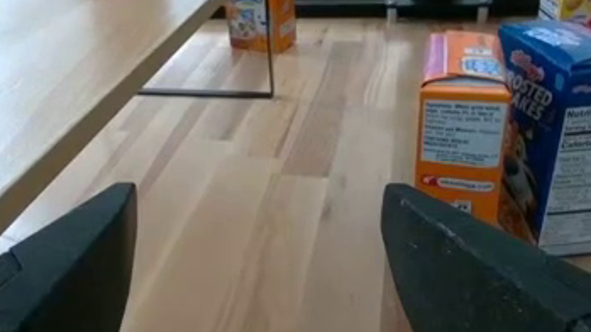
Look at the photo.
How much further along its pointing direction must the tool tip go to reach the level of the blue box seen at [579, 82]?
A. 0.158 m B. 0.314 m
A

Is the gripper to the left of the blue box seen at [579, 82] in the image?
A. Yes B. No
A

